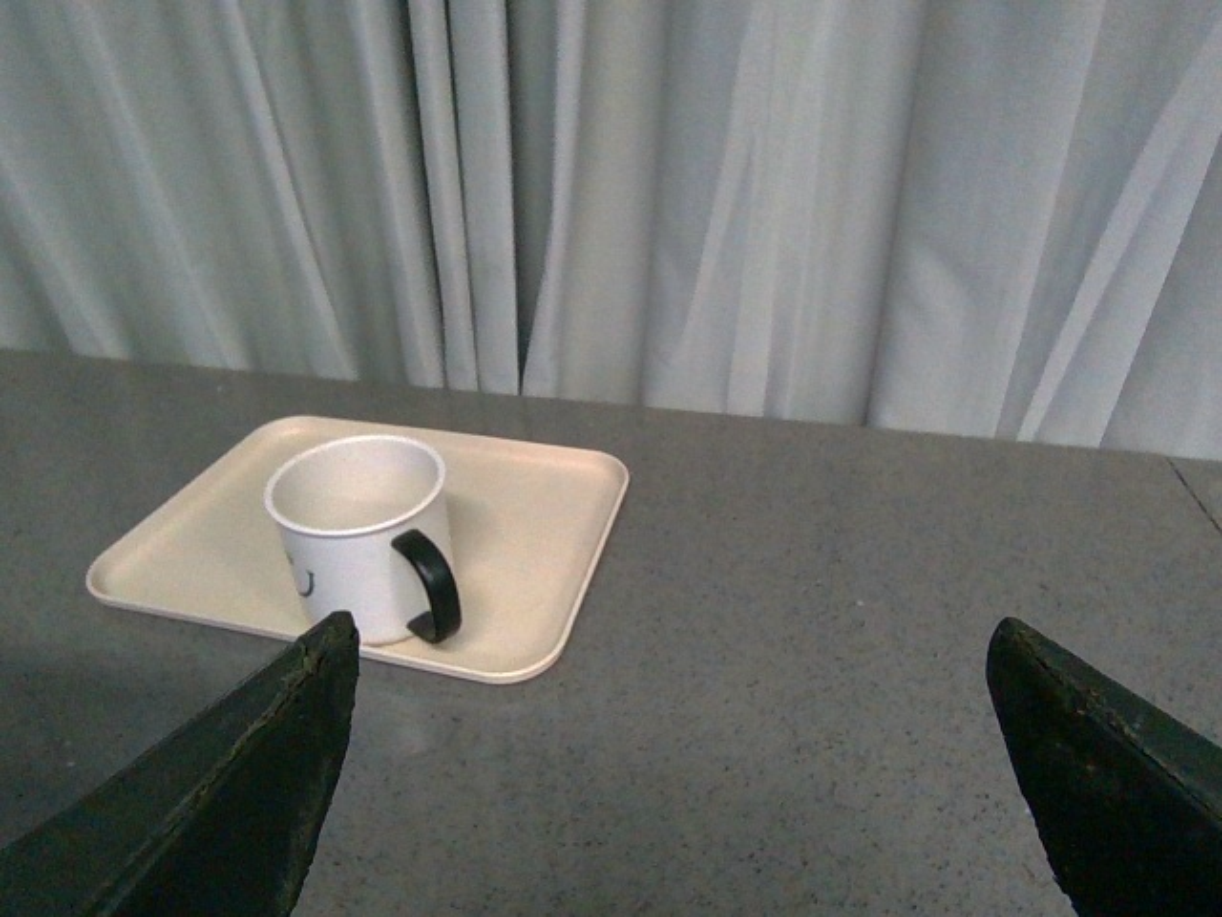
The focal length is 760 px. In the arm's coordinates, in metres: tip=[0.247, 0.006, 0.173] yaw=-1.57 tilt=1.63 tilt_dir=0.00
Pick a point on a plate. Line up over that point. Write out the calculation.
Plate: pixel (545, 516)
Where the gripper would land: below the image
Gap right in the image: about -0.059 m
Gap up in the image: about 0.380 m
Image right, in the arm's axes = (cos(yaw), sin(yaw)) = (cos(-1.57), sin(-1.57)) = (0.001, -1.000)
Image up, in the arm's axes = (-sin(yaw), cos(yaw)) = (1.000, 0.001)
Move = gap right * image right + gap up * image up = -0.059 * (0.001, -1.000) + 0.380 * (1.000, 0.001) = (0.380, 0.059) m
Goal = tip + move = (0.247, 0.006) + (0.380, 0.059) = (0.627, 0.065) m
Length of the move = sqrt(0.380^2 + 0.059^2) = 0.385 m
Lined up before moving (within 0.02 m)? 0.385 >= 0.02, so no
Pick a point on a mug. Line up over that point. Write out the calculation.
Mug: pixel (363, 535)
Where the gripper would land: below the image
Gap right in the image: about -0.135 m
Gap up in the image: about 0.245 m
Image right, in the arm's axes = (cos(yaw), sin(yaw)) = (cos(-1.57), sin(-1.57)) = (0.001, -1.000)
Image up, in the arm's axes = (-sin(yaw), cos(yaw)) = (1.000, 0.001)
Move = gap right * image right + gap up * image up = -0.135 * (0.001, -1.000) + 0.245 * (1.000, 0.001) = (0.245, 0.135) m
Goal = tip + move = (0.247, 0.006) + (0.245, 0.135) = (0.492, 0.141) m
Length of the move = sqrt(0.245^2 + 0.135^2) = 0.280 m
Lined up before moving (within 0.02 m)? 0.280 >= 0.02, so no
